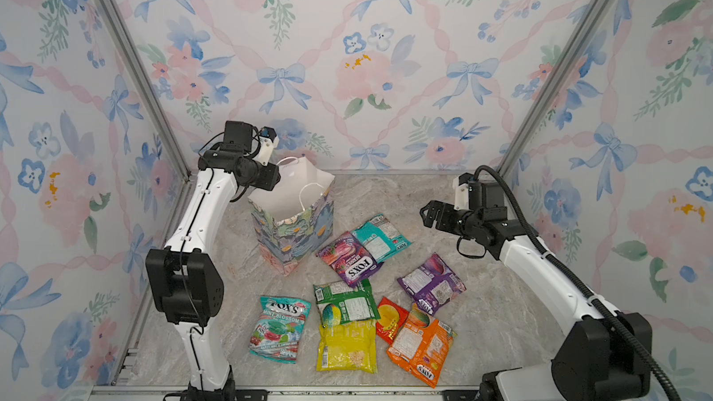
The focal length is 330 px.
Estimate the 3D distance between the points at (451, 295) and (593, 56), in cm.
72.4
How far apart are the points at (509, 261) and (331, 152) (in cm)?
75.4
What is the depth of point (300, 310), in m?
0.878
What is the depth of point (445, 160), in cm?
124.1
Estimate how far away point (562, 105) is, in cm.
96.8
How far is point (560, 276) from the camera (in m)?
0.505
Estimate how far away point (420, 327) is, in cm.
84.0
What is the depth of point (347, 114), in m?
1.086
